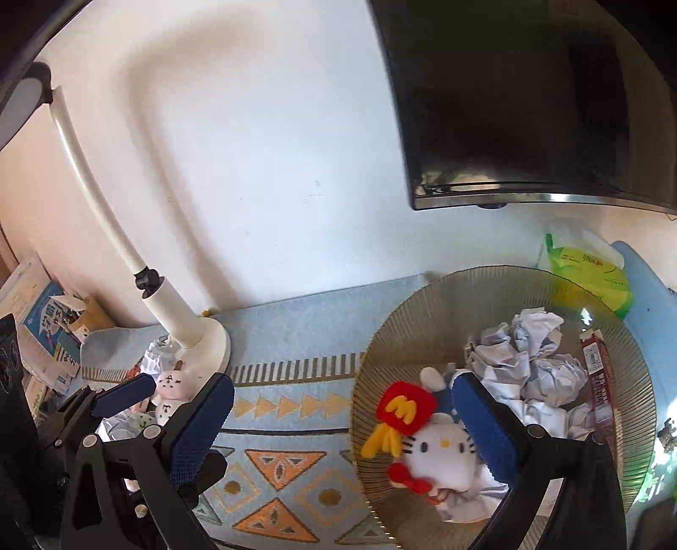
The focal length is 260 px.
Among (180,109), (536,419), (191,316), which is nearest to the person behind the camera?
(536,419)

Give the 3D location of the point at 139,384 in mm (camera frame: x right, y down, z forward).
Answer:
(-140, 62, 137)

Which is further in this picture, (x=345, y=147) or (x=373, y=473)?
(x=345, y=147)

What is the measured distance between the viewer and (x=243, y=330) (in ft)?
1.11

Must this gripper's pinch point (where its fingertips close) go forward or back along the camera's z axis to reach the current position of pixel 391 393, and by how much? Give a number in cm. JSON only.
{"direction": "forward", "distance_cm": 2.9}

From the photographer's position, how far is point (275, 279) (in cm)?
33.6

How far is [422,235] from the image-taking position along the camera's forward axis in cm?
28.4

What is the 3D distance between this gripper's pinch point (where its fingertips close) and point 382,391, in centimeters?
6.8

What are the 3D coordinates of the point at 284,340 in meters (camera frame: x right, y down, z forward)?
(-0.065, 0.053, 0.309)

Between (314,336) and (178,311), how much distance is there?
0.18 m

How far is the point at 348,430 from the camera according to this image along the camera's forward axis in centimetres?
21.2

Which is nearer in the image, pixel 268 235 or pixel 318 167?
pixel 318 167

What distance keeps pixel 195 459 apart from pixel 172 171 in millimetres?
295

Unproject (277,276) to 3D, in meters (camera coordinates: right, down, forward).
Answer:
(-0.079, -0.026, 0.333)

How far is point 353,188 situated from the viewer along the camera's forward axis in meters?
0.25

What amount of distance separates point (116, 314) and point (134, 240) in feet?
0.79

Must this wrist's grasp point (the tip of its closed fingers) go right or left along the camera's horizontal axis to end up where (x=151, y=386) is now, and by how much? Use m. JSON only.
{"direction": "left", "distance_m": 0.137}

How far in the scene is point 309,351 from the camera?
289mm

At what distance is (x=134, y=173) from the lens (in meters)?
0.22

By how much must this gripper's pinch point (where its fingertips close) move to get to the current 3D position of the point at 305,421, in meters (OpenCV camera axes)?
(-0.032, 0.082, 0.098)

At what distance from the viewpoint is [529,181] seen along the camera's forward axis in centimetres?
13.3

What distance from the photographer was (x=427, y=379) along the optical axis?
6.09 inches

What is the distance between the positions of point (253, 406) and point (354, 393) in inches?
5.73

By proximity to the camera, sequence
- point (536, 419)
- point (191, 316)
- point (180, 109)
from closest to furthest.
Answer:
point (536, 419) < point (180, 109) < point (191, 316)

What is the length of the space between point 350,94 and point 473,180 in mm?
140

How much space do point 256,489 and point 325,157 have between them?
32.3 cm

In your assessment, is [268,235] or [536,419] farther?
[268,235]
